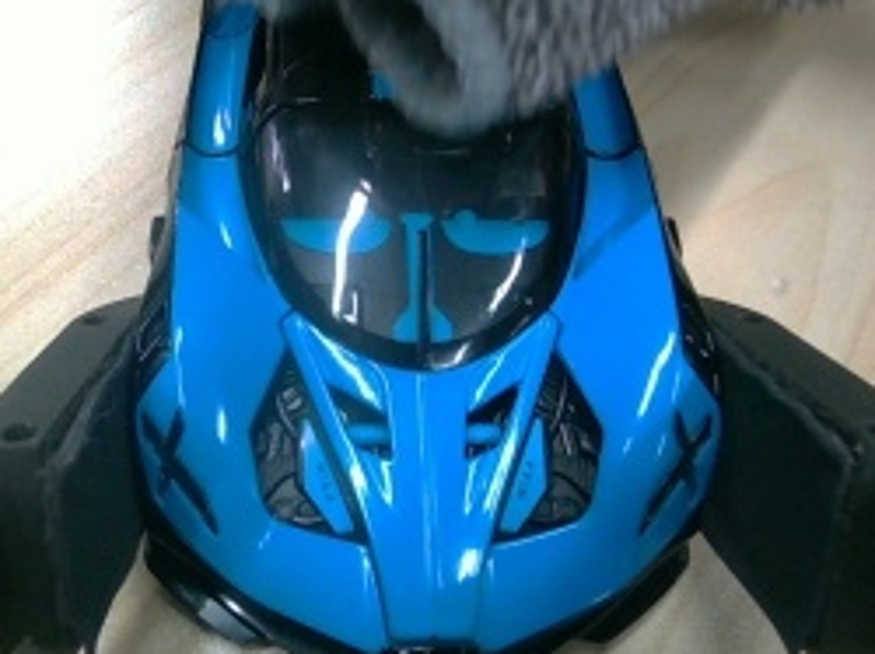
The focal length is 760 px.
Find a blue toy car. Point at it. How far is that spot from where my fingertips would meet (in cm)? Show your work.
Where the fingertips would meet: at (405, 348), depth ≈ 11.4 cm
Blue toy car: at (428, 410), depth ≈ 7.7 cm
Forward = object depth - fingertip depth = 7.7 - 11.4 = -3.7 cm
Right of the fingertips ≈ -0.1 cm
Down from the fingertips ≈ 0.4 cm
Total distance = √(forward² + right² + down²) = √((-3.7)² + (-0.1)² + 0.4²) = 3.7 cm
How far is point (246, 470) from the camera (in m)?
0.076
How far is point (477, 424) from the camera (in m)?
0.076
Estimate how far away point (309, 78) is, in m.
0.090
